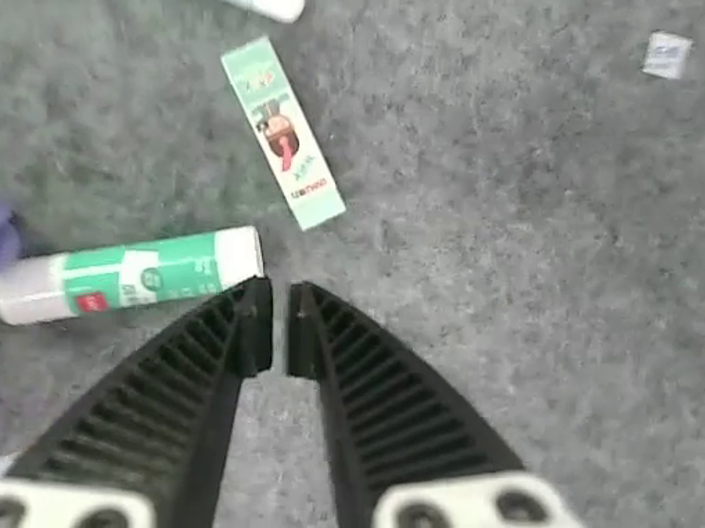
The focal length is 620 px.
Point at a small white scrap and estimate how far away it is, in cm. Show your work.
Location: (664, 54)
Edges: (661, 76), (672, 33)
Size in the image = √((672 − 661)² + (76 − 33)²) = 44 px
Physical size ≈ 1.5 cm
Depth = focal length × physical size / size in the image = 620 × 1.5 / 44 = 21.1 cm
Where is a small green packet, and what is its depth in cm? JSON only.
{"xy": [284, 133], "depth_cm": 19.7}
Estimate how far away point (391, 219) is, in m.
0.215
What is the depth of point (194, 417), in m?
0.093
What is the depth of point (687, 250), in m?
0.223
